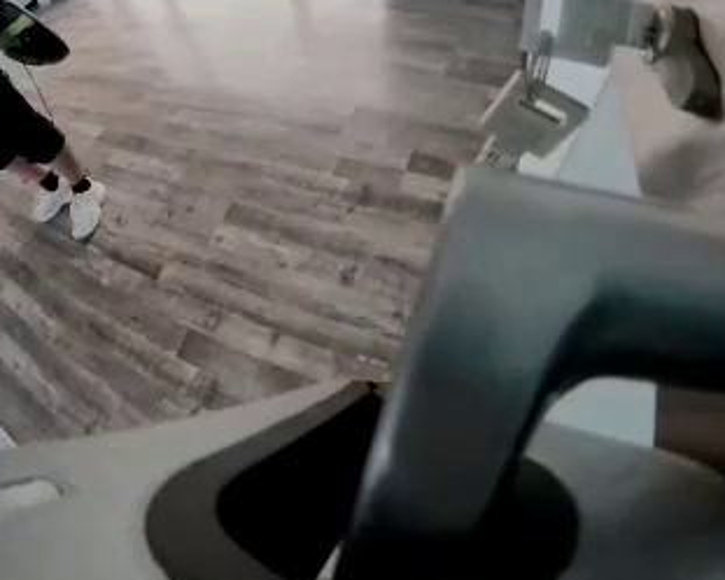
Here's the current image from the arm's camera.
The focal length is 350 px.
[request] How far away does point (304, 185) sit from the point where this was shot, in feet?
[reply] around 4.3 feet
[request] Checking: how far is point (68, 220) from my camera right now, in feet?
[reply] around 4.5 feet
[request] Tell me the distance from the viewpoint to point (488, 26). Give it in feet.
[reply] around 5.0 feet
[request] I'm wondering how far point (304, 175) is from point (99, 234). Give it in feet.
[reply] around 3.1 feet
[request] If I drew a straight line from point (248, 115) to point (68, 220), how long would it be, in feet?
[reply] around 3.3 feet
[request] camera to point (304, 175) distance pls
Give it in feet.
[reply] around 4.3 feet
